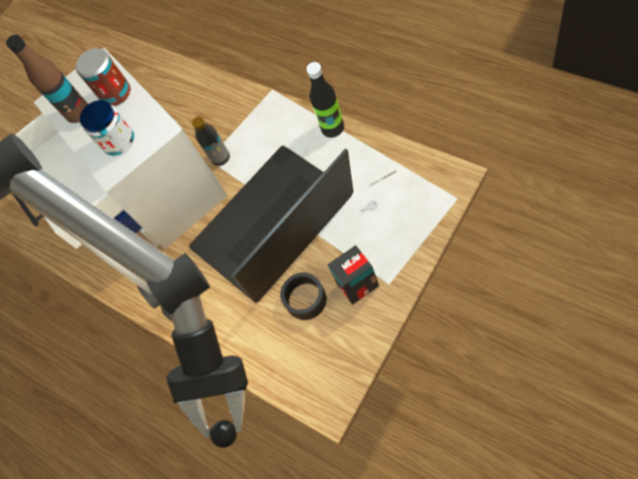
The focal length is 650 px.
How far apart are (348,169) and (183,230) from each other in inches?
17.65

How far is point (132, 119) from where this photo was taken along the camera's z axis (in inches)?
54.35

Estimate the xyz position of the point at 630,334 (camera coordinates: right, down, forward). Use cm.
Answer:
(99.6, 30.5, 211.1)

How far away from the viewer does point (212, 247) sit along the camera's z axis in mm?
1535

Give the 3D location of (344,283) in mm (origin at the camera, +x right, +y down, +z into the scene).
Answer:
(51, 89, 1314)

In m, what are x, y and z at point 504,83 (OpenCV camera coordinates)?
(0.733, -0.616, 2.591)

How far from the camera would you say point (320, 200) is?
4.518 ft

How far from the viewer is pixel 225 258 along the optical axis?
1.516m

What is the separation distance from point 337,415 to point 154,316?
1.609ft

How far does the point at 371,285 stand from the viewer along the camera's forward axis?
1.396 metres

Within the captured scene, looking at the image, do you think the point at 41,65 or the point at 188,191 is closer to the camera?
the point at 41,65

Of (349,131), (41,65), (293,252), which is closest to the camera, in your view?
(41,65)

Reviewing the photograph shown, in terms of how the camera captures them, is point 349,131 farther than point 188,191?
Yes

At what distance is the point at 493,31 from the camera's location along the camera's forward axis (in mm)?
2704

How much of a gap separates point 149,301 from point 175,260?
17.66 inches

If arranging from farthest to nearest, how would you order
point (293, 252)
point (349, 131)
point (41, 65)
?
point (349, 131), point (293, 252), point (41, 65)

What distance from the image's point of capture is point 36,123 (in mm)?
1474

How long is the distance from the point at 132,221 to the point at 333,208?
0.453m

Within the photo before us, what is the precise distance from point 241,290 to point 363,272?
31.1 cm

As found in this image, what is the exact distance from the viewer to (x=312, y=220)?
1.414 meters

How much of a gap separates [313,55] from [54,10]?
1.158 metres

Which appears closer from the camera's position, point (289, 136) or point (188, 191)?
point (188, 191)

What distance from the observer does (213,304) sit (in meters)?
1.488
